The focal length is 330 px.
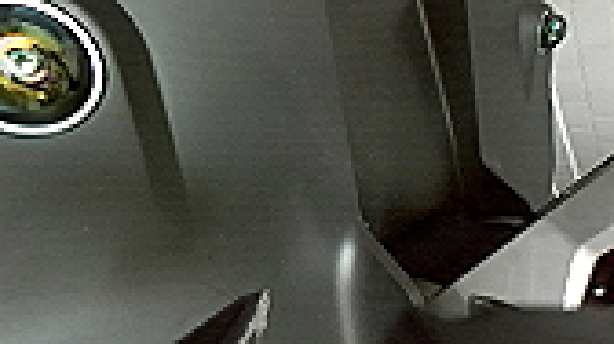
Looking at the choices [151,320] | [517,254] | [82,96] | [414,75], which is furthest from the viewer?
[414,75]

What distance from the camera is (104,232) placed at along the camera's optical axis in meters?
0.153

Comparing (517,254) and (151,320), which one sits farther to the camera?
(517,254)

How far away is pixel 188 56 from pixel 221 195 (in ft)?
0.247

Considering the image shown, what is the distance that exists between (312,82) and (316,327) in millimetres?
171

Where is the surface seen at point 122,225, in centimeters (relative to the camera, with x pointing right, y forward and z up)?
(-8.7, 15.8, -2.1)

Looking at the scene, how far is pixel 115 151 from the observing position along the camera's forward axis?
0.500 ft

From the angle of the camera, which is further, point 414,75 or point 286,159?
point 414,75

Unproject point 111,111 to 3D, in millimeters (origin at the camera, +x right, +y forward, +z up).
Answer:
(-88, 150, 32)

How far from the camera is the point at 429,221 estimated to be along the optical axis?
1.165ft

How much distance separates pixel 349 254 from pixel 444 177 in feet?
0.624

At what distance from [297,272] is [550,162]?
462 millimetres

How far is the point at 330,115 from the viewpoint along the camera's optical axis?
22.4 centimetres

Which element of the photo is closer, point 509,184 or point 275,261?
point 275,261

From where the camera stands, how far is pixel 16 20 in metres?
0.123

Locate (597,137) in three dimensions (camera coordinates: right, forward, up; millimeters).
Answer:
(1045, 1156, 156)

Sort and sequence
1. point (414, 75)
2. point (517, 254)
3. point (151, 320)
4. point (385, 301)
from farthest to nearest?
point (414, 75), point (385, 301), point (517, 254), point (151, 320)

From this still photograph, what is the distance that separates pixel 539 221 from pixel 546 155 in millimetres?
358

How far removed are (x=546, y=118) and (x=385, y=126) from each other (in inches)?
12.37

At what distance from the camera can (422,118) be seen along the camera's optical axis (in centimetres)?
34.0

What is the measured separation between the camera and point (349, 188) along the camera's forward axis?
0.791 feet

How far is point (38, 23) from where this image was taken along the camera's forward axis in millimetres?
127

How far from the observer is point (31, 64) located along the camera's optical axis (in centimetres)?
12.0
